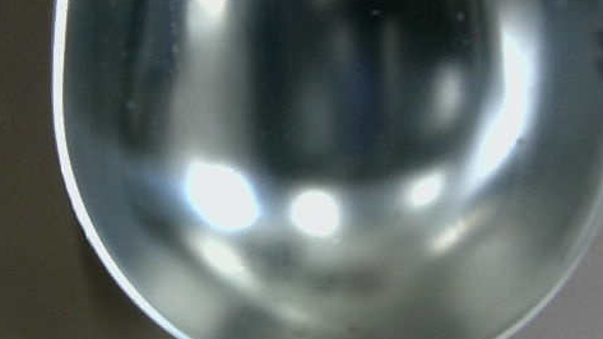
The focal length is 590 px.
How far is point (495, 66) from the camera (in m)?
0.127
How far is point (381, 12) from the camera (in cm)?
12.5
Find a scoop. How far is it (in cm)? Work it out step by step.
Pixel: (341, 135)
Opposite edges: (82, 224), (598, 224)
Span in pixels = 598 - 82 = 516 px
True span ≈ 11.3 cm
Depth = focal length × true span / span in pixels = 590 × 11.3 / 516 = 12.9 cm
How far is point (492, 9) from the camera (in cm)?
12.5
